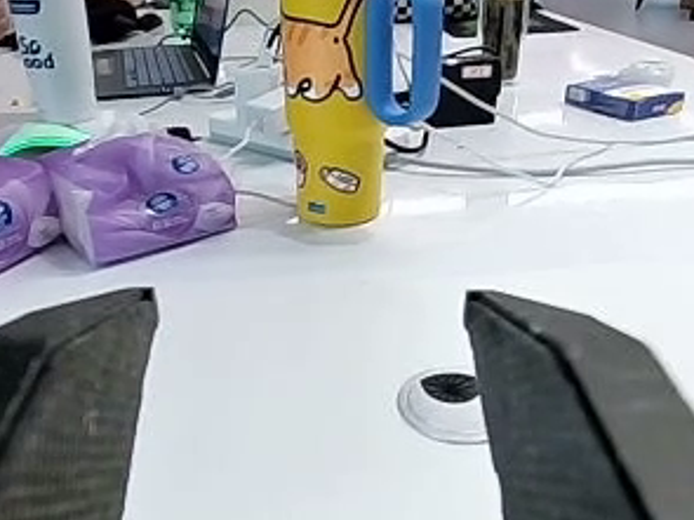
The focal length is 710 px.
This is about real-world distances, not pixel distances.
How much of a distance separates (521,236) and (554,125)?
0.250 meters

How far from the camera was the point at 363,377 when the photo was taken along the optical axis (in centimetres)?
34.2

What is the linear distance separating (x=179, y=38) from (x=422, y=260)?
804 millimetres

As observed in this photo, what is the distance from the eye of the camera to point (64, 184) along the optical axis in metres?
0.442

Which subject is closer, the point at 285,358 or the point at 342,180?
the point at 285,358

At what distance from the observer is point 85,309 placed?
0.260 feet

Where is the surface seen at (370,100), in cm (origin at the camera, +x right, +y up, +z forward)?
(1.5, 10.2, 45.6)

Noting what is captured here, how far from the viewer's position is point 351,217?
0.489 m

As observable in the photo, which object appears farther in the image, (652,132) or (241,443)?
(652,132)

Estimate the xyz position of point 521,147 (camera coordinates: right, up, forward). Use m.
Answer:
(0.151, 0.099, 0.634)

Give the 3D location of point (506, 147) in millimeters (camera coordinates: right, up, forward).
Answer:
(141, 100, 641)

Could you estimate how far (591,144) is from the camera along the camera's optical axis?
636mm

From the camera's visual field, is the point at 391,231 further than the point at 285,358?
Yes

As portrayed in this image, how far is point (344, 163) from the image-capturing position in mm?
473

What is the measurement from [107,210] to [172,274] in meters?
0.059

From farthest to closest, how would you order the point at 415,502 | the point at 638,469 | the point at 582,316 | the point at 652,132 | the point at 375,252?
the point at 652,132, the point at 375,252, the point at 415,502, the point at 582,316, the point at 638,469

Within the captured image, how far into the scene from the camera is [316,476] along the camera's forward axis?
11.18 inches

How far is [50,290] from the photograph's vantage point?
42.0 cm

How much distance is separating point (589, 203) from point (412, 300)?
191mm

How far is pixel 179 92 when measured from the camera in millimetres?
824

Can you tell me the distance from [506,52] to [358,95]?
39.8 cm

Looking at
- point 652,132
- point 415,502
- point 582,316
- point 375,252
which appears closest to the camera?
point 582,316
